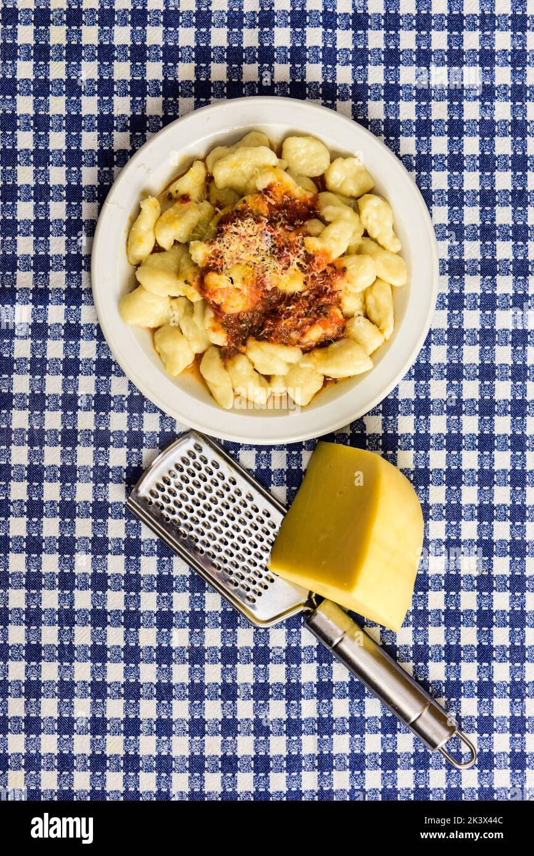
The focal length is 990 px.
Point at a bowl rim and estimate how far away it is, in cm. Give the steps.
Position in the image: (294, 421)
Endpoints: (224, 100), (296, 441)
Apparent size = sqrt((296 - 224)^2 + (441 - 100)^2) = 349 px
Actual size ≈ 19.6 cm
Distance = focal length * actual size / apparent size = 990 * 19.6 / 349 = 55.6 cm
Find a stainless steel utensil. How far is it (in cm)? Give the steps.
Position in the image: (245, 581)
Endpoints: (155, 462), (470, 765)
Apparent size = sqrt((470 - 155)^2 + (765 - 462)^2) = 437 px
Actual size ≈ 25.7 cm
Distance = focal length * actual size / apparent size = 990 * 25.7 / 437 = 58.2 cm
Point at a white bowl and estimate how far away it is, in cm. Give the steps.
Position in the image: (188, 384)
Endpoints: (173, 122), (353, 418)
Apparent size = sqrt((353 - 173)^2 + (418 - 122)^2) = 346 px
Actual size ≈ 19.5 cm
Distance = focal length * actual size / apparent size = 990 * 19.5 / 346 = 55.8 cm
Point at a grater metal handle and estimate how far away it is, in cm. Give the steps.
Position in the image: (386, 678)
Endpoints: (314, 608), (472, 764)
Apparent size = sqrt((472 - 314)^2 + (764 - 608)^2) = 222 px
Actual size ≈ 12.8 cm
Distance = focal length * actual size / apparent size = 990 * 12.8 / 222 = 57.1 cm
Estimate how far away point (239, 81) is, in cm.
58.8
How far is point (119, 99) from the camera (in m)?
0.59
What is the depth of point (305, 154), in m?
0.56
